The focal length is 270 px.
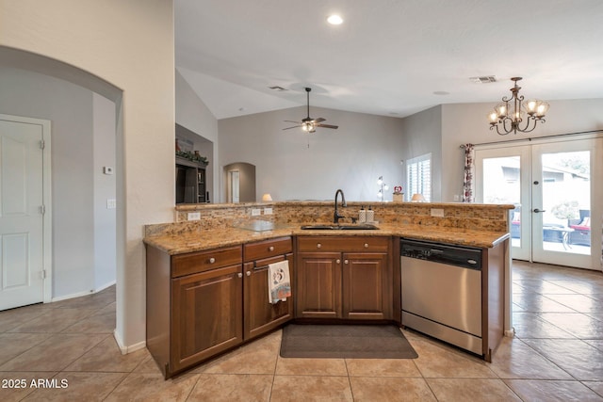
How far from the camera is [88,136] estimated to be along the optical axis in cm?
331

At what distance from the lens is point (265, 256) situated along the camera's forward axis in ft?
7.34

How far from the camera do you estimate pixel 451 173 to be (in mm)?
5449

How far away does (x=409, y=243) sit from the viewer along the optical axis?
7.63 feet

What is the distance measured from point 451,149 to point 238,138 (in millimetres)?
4890

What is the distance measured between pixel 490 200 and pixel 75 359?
6.24 meters

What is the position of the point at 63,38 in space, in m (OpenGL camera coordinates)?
(-1.60, 1.10, -1.84)

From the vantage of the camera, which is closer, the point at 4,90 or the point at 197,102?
the point at 4,90

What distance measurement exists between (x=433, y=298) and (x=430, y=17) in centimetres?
270

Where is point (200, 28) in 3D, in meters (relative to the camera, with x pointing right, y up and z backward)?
(-1.16, 1.98, -3.15)

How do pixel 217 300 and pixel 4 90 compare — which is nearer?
pixel 217 300

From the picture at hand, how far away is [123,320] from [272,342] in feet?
3.85

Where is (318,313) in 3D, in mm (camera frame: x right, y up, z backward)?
(158, -1013, -2475)

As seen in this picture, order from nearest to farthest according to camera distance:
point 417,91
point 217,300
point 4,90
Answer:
point 217,300
point 4,90
point 417,91

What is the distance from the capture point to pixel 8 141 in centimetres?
284

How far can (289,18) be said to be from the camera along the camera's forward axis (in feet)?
9.35

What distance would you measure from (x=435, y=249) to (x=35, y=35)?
3.14 meters

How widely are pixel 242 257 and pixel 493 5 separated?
125 inches

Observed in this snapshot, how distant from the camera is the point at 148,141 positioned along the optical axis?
7.27ft

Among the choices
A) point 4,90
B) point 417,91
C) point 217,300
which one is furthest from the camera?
point 417,91

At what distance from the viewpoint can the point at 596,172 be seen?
4.29 meters

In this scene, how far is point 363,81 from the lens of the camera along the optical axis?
4598 millimetres
